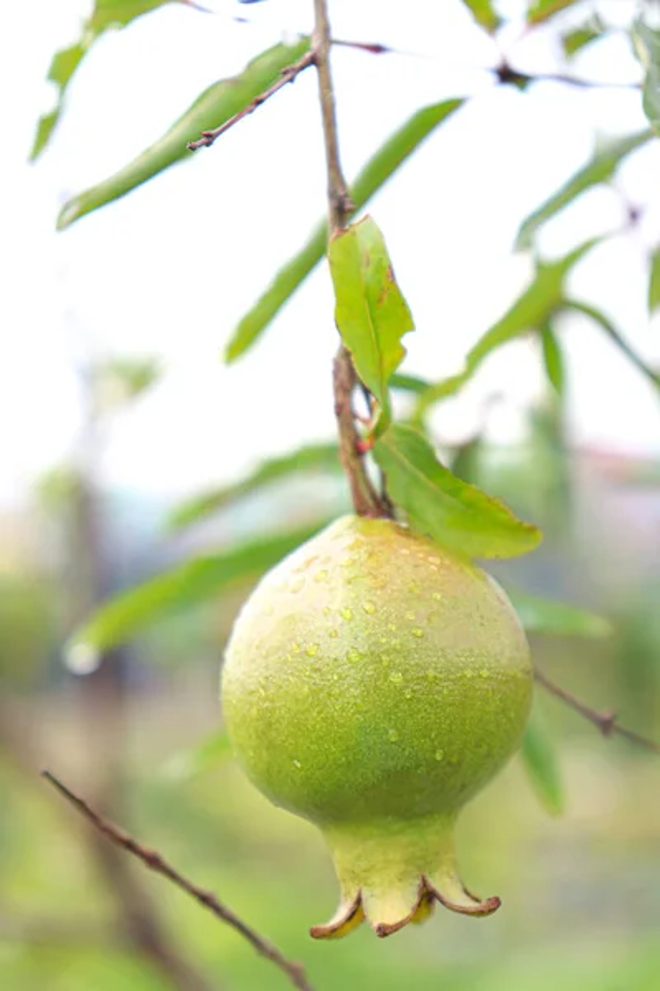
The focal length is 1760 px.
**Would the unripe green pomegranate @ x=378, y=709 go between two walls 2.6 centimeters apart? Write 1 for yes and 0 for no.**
0

